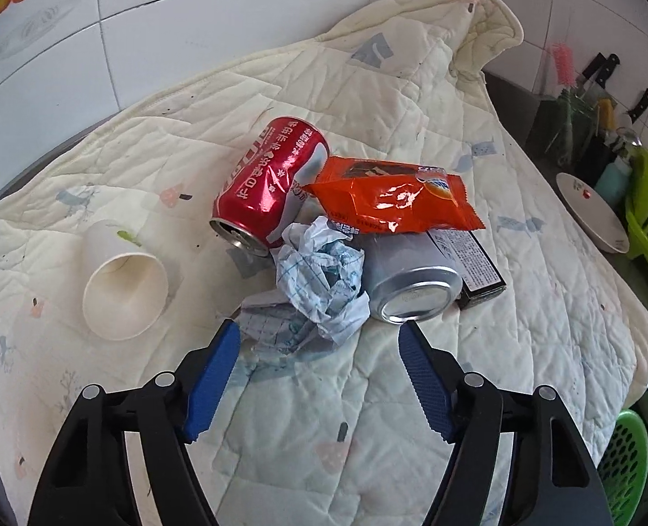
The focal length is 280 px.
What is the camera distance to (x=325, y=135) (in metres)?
0.261

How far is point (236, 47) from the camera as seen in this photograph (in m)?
0.214

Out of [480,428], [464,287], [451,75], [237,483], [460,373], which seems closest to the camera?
[480,428]

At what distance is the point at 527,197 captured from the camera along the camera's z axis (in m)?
0.278

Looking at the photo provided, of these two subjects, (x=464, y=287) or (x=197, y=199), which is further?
(x=197, y=199)

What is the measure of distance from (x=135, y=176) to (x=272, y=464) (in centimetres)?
26.9

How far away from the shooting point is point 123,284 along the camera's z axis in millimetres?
198

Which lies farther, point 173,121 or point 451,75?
point 451,75

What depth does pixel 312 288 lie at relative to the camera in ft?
0.400

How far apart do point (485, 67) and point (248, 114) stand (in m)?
0.528

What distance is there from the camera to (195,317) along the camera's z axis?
18.8 cm

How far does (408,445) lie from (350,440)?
37 millimetres

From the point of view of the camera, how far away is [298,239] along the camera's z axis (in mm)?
140

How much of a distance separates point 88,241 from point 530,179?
0.489 meters

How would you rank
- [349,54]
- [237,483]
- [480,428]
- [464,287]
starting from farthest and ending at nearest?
[349,54] → [464,287] → [237,483] → [480,428]

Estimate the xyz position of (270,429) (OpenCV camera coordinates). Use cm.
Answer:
(-3.2, 10.2, 14.5)

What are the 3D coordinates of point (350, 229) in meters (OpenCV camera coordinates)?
(0.015, -0.019, 0.156)

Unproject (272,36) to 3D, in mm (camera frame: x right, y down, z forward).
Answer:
(-56, -249, 226)

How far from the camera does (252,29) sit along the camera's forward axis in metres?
0.208

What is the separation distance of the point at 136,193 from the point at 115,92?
0.111 metres

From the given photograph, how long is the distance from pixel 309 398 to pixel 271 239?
0.112 m

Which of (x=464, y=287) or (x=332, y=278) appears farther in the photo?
(x=464, y=287)

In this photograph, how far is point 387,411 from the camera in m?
0.154
